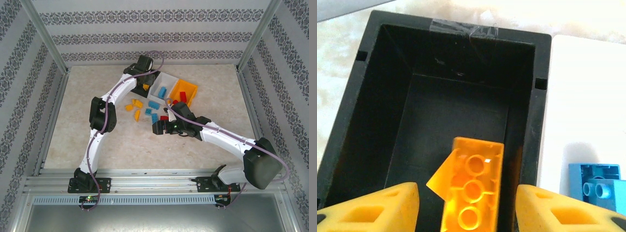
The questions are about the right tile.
- What distance is the white container at (590, 92) from the camera at?
a. 14 cm
b. 21 cm
- b
- How far does the camera sit from pixel (562, 221)?
a. 7 cm
b. 12 cm
- a
- How much distance separates the camera from the black container at (459, 32)?
a. 14 cm
b. 24 cm
c. 8 cm
- a
- distance from camera to the orange-yellow lego at (472, 193)?
a. 25 cm
b. 13 cm
c. 7 cm
- b
- Distance of the light blue lego at (601, 193) from the lens?
a. 7 cm
b. 15 cm
c. 21 cm
d. 10 cm
- b
- Of the two, pixel (320, 140) and pixel (452, 208), which one is farther back?
a. pixel (320, 140)
b. pixel (452, 208)
- a
- Camera-to-pixel (539, 144) range?
a. 12 cm
b. 9 cm
c. 6 cm
d. 17 cm
- a
